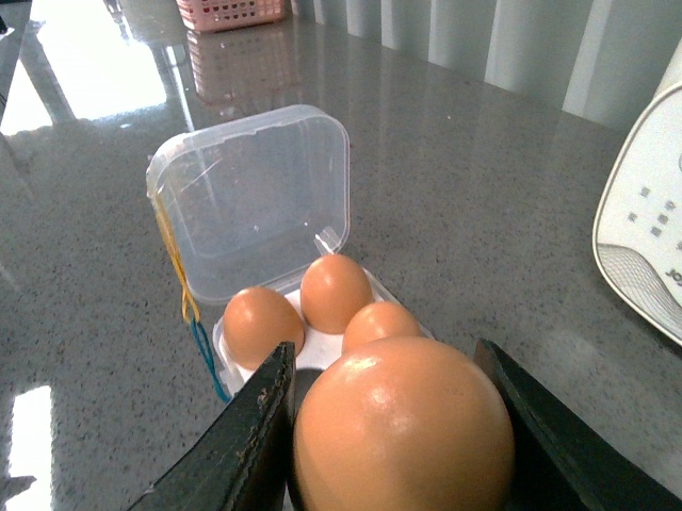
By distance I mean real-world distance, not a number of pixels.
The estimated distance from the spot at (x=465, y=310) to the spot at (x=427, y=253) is 2.5 in.
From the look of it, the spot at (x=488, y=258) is 12.9 in from the camera.
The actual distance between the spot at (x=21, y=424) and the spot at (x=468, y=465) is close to 10.7 in.
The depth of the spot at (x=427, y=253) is 13.2 in.
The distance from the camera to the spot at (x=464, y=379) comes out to 3.0 in.
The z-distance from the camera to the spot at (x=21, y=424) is 9.4 in.
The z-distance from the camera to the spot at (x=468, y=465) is 2.6 in.
